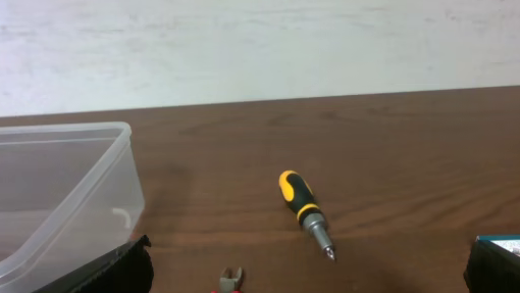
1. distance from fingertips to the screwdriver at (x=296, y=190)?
around 25.6 centimetres
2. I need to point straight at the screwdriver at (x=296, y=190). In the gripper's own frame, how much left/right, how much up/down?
left: 1.2 centimetres; down: 11.6 centimetres
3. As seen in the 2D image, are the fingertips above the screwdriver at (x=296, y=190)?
no
